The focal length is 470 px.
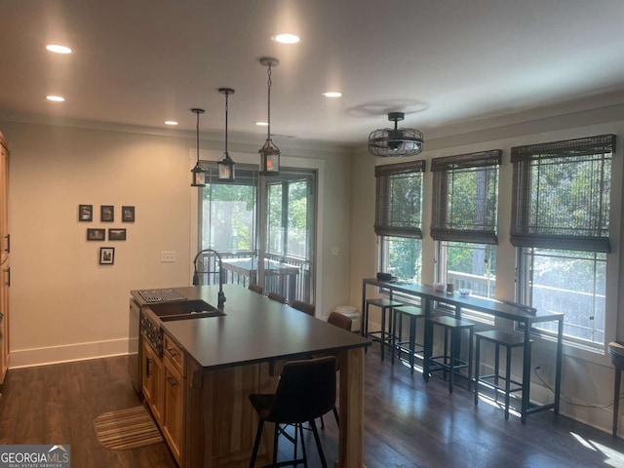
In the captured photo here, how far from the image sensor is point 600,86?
11.0 feet

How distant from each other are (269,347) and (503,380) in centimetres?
283

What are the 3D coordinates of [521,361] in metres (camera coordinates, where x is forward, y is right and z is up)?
(4.17, 1.86, -1.13)

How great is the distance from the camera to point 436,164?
5.09 metres

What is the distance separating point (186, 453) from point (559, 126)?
3718 millimetres

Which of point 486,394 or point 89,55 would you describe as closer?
point 89,55

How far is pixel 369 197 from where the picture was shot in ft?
20.5

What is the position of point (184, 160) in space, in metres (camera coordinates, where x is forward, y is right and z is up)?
(5.45, -1.48, 0.86)

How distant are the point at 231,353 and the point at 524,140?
10.8 feet

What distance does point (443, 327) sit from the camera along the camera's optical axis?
4711 millimetres

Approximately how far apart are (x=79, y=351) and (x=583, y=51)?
5.18 metres

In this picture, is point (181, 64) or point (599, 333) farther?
point (599, 333)

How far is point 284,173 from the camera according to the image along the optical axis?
241 inches

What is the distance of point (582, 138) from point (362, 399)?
107 inches

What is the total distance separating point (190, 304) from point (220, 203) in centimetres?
212

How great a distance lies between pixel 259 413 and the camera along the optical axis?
2402mm

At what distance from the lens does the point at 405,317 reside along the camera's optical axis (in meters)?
5.64

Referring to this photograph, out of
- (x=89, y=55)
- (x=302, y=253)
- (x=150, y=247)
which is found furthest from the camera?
(x=302, y=253)

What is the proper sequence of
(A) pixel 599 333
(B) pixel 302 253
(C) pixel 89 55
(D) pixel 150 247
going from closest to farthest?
(C) pixel 89 55, (A) pixel 599 333, (D) pixel 150 247, (B) pixel 302 253

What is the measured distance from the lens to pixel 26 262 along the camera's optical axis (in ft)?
15.4

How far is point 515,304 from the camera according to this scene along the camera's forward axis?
158 inches

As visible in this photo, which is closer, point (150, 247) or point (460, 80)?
point (460, 80)

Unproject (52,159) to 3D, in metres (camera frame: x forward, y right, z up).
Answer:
(4.77, -2.65, 0.76)
